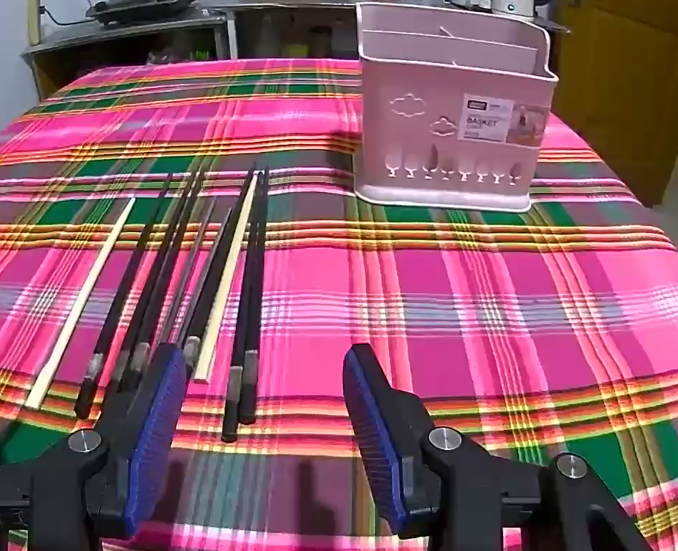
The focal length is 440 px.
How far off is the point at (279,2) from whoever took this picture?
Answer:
Approximately 1154 millimeters.
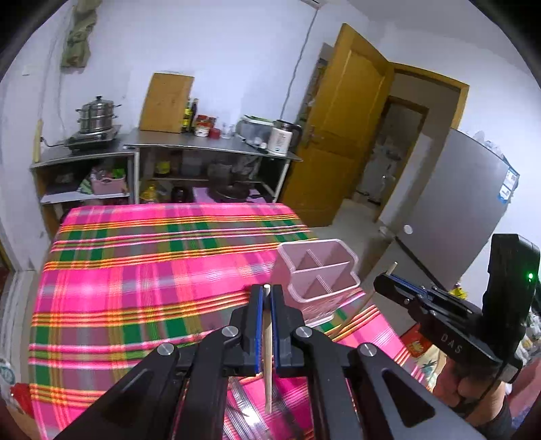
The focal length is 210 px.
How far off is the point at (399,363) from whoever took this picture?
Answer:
Approximately 337 millimeters.
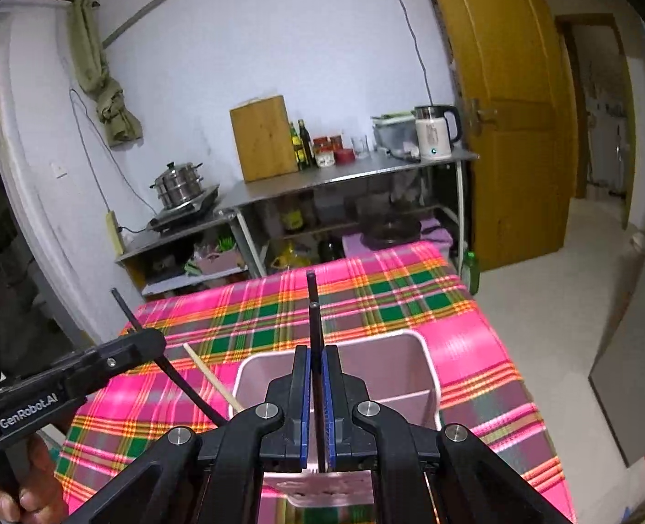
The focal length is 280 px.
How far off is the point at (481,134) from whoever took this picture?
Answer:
Approximately 1097 millimeters.
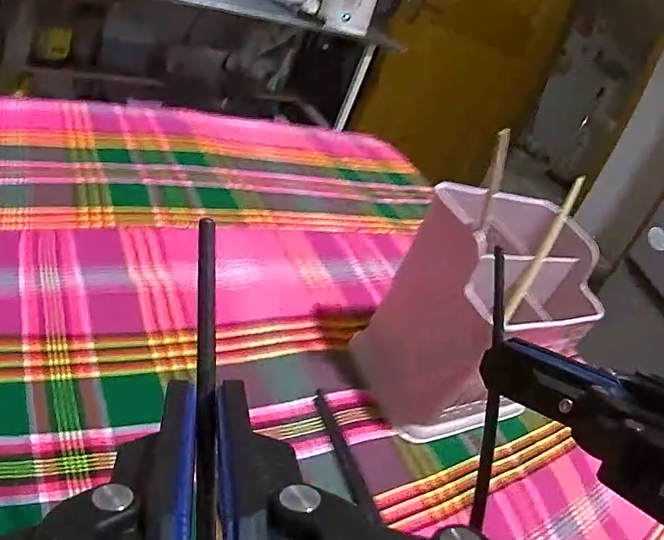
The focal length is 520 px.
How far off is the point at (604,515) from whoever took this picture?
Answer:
Approximately 359 millimeters.
